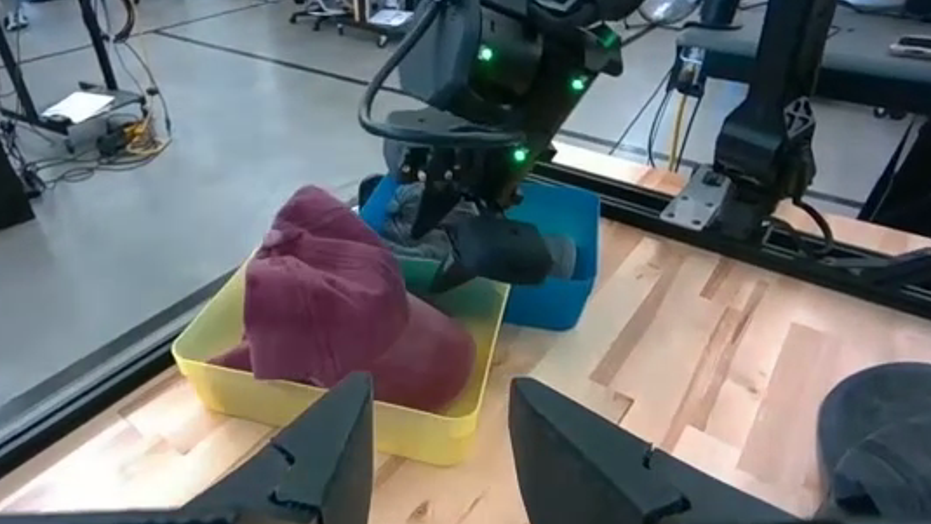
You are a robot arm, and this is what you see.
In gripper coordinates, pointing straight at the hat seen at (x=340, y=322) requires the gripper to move down.
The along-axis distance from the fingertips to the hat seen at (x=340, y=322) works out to 29 cm.
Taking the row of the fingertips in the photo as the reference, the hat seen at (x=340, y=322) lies above it.
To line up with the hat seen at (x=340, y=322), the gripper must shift left.
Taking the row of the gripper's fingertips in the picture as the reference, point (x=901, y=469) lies below it.
